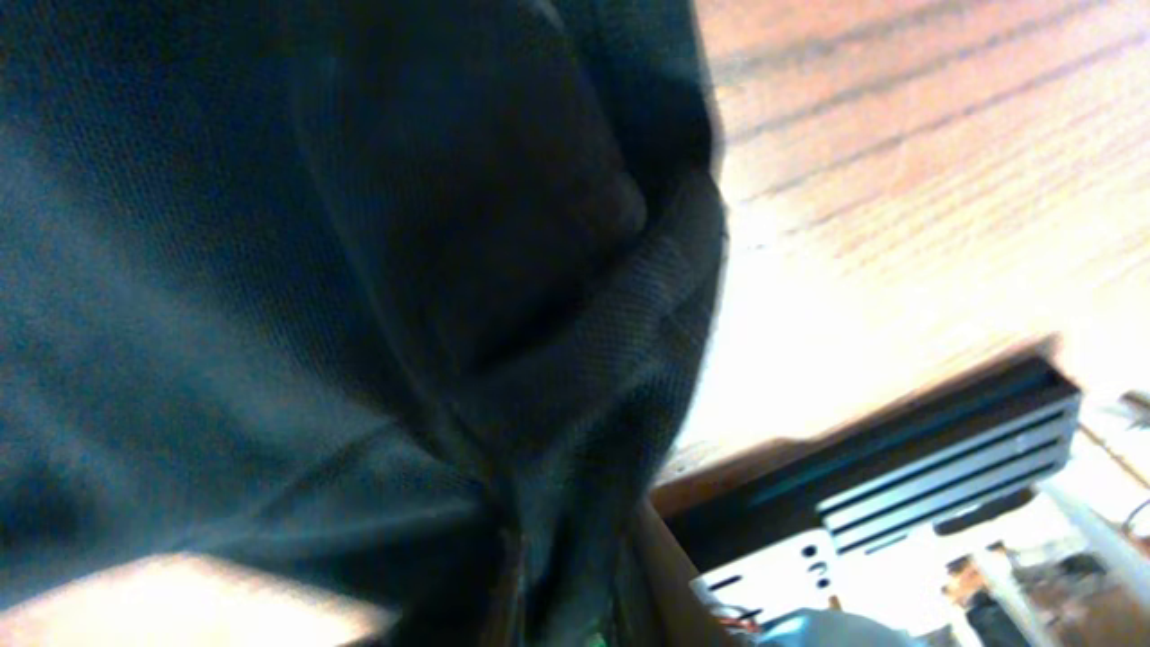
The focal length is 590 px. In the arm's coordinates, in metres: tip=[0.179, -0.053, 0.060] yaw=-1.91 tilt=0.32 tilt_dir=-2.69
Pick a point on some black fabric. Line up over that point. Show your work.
Black fabric: at (362, 212)
Going straight down, the gripper lands at: (532, 393)
Gap right in the picture: about -0.031 m
Gap up in the picture: about 0.027 m
Picture right, in the arm's axes = (cos(yaw), sin(yaw)) = (cos(-1.91), sin(-1.91)) = (-0.333, -0.943)
Picture up, in the arm's axes = (-sin(yaw), cos(yaw)) = (0.943, -0.333)
Move = gap right * picture right + gap up * picture up = -0.031 * (-0.333, -0.943) + 0.027 * (0.943, -0.333) = (0.036, 0.020) m
New position = tip + move = (0.179, -0.053) + (0.036, 0.020) = (0.215, -0.033) m
Distance to move = sqrt(0.036^2 + 0.020^2) = 0.041 m
Lined up to begin with (within 0.02 m)? 0.041 >= 0.02, so no
